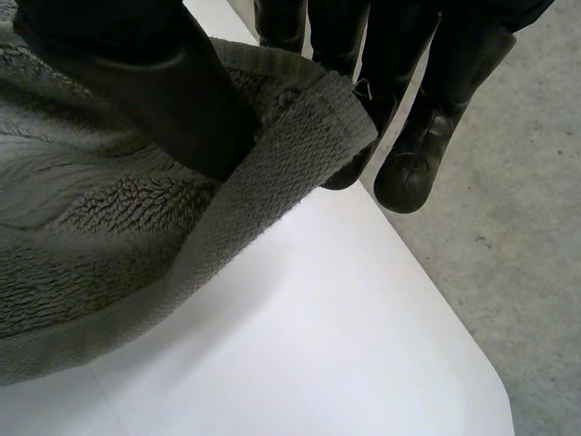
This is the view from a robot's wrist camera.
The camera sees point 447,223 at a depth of 0.595 meters.
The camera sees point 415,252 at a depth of 0.627 meters.
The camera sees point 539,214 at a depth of 0.534 meters.
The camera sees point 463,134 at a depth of 0.555 meters.
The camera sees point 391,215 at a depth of 0.630 meters.
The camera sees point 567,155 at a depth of 0.503 meters.
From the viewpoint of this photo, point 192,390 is 0.205 meters away.
